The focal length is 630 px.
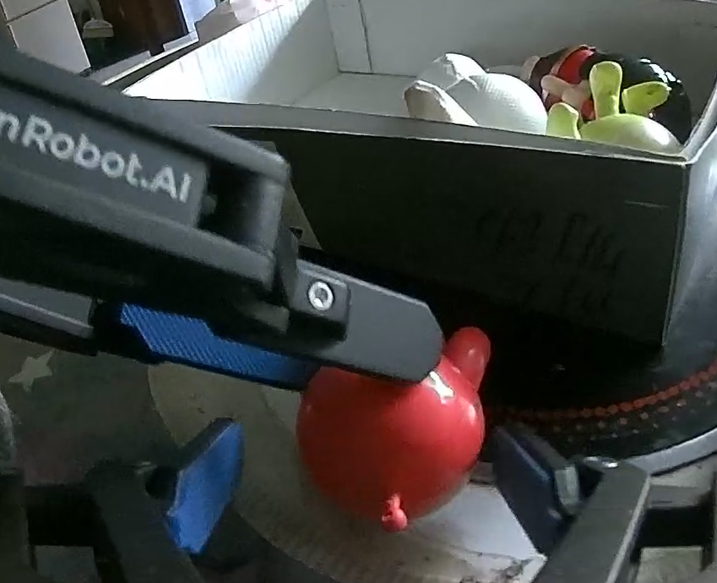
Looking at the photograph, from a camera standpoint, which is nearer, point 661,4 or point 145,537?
point 145,537

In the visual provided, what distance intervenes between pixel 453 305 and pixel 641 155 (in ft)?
0.31

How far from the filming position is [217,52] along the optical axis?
34.7cm

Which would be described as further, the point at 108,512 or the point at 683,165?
the point at 683,165

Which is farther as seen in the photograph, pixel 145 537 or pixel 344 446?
pixel 344 446

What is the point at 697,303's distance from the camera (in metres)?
0.21

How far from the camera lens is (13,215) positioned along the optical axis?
0.224 feet

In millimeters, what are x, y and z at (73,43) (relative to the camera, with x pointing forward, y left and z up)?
(3774, 1968, 1697)

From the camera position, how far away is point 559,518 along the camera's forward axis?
0.301ft

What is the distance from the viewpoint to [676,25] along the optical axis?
28.0cm

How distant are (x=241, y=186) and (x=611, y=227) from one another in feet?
0.42

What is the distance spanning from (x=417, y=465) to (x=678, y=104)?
0.20 m

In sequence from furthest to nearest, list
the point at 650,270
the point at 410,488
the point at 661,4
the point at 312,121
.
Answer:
1. the point at 661,4
2. the point at 312,121
3. the point at 650,270
4. the point at 410,488

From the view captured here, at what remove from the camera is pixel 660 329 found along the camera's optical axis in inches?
7.43

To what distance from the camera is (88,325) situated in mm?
150

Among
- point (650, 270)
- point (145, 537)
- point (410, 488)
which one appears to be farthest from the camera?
point (650, 270)

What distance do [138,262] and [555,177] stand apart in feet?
0.43

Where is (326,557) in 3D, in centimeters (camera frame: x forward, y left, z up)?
(15.7, 0.9, -7.1)

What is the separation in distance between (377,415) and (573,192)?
0.297 feet

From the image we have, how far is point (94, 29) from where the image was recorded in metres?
3.88

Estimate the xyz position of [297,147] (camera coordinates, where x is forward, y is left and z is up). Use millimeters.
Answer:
(223, 22, 52)

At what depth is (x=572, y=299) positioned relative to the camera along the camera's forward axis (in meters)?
0.20

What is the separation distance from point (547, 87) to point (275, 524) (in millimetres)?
226
